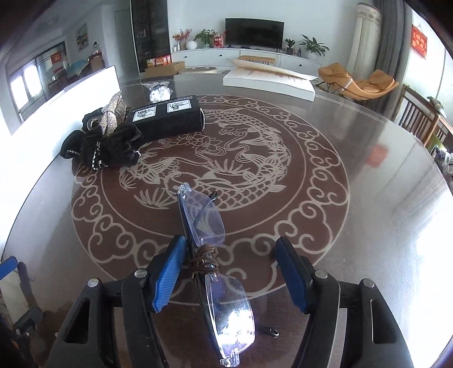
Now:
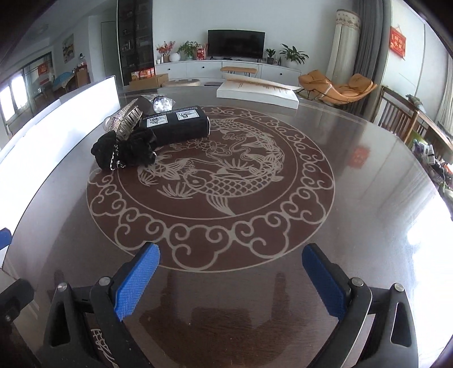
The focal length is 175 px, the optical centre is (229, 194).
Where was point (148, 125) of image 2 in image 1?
[134, 119]
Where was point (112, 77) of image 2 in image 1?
[112, 67]
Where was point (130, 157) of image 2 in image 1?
[107, 157]
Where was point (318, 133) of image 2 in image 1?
[336, 129]
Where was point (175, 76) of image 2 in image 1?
[192, 64]
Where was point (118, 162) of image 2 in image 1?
[100, 162]
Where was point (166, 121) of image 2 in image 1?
[153, 114]
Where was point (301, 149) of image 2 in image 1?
[312, 149]
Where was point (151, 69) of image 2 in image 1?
[168, 57]
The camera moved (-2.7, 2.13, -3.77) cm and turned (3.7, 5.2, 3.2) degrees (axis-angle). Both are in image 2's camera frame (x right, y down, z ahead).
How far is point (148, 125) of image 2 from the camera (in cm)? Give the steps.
Match in image 1: (134, 119)
Lens distortion: too large to triangulate
Depth ≈ 21.5 cm
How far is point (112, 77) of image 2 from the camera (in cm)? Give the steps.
Match in image 1: (112, 67)
Lens distortion: too large to triangulate
Depth ≈ 29.3 cm
